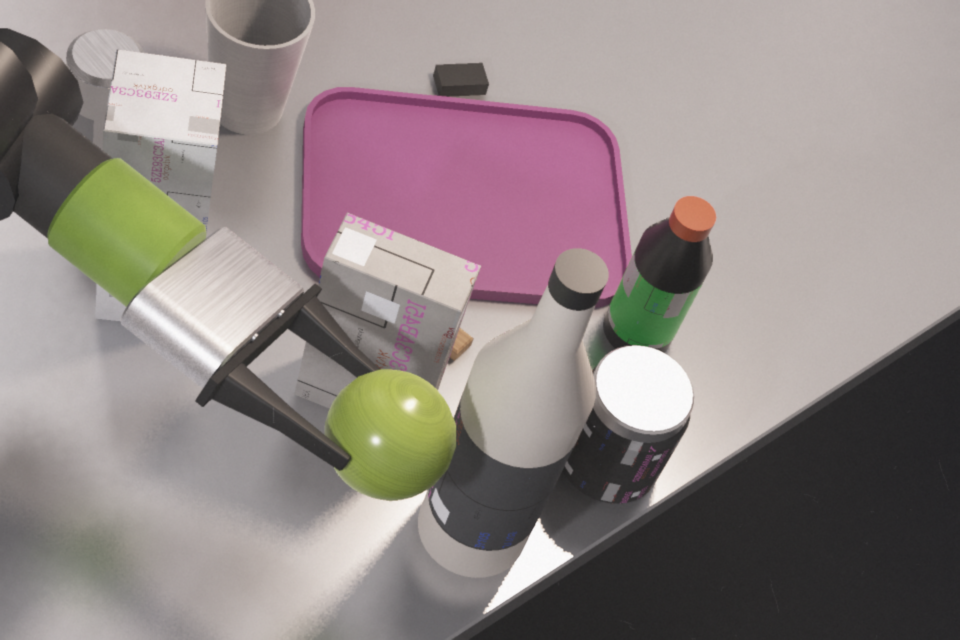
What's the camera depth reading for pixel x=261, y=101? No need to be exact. 131 centimeters.
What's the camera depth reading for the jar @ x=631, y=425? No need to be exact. 115 centimeters.
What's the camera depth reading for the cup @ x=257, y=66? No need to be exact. 127 centimeters.
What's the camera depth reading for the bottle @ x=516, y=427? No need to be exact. 102 centimeters.
